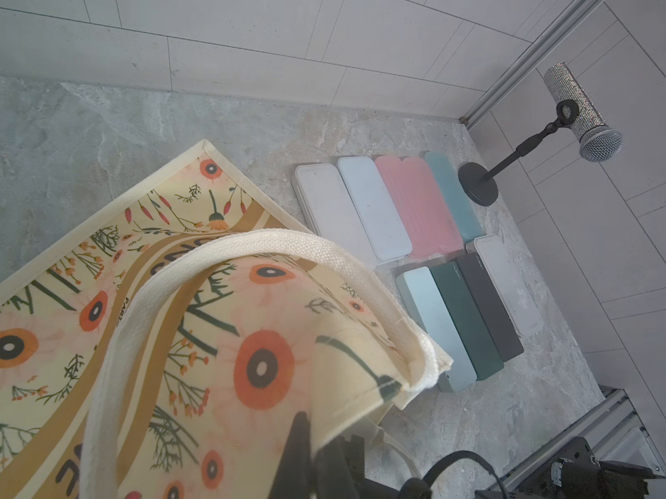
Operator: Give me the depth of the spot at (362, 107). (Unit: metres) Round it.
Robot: 0.68 metres
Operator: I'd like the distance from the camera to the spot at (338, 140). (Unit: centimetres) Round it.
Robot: 59 centimetres
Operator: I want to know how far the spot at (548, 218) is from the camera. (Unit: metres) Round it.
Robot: 0.75 metres
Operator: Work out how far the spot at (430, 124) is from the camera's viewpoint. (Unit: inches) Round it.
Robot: 30 inches
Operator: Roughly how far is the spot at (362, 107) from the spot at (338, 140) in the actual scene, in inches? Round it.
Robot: 6 inches
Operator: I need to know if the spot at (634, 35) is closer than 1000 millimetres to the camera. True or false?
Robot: true
